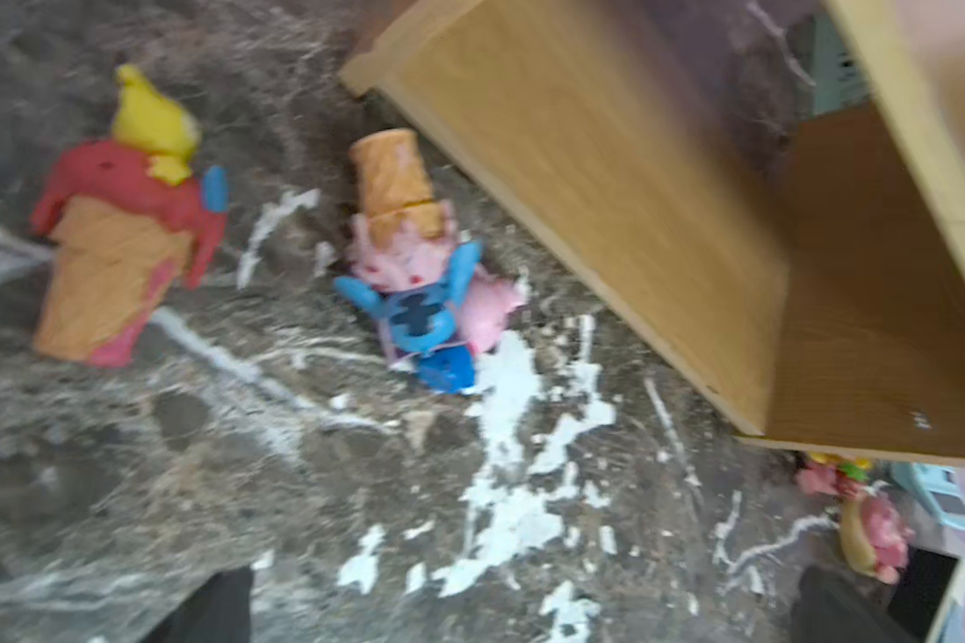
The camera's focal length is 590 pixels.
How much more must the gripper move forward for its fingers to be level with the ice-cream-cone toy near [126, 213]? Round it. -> Roughly 8 cm ahead of the tips.
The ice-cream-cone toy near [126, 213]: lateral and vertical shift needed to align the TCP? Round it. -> 10 cm left and 3 cm up, roughly.
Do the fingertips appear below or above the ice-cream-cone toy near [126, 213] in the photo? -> In the photo, the fingertips are below the ice-cream-cone toy near [126, 213].
